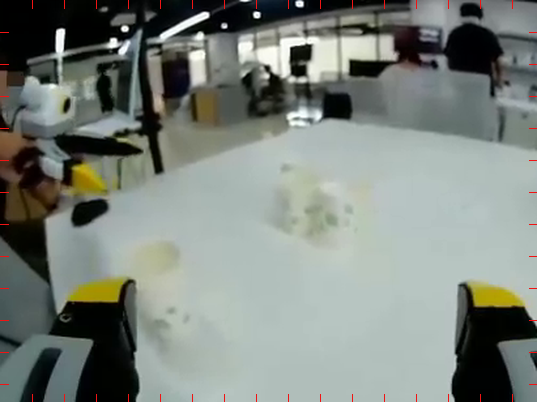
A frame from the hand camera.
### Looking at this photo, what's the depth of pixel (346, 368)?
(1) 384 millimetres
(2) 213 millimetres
2

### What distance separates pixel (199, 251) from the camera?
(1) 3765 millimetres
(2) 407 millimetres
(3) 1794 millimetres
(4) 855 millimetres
2

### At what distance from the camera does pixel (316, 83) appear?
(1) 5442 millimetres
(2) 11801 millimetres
1

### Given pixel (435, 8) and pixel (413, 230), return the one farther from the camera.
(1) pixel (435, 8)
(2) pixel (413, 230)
1

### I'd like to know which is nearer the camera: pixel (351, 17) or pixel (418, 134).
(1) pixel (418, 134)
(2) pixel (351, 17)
1

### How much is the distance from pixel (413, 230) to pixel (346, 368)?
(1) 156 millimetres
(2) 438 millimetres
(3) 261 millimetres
3

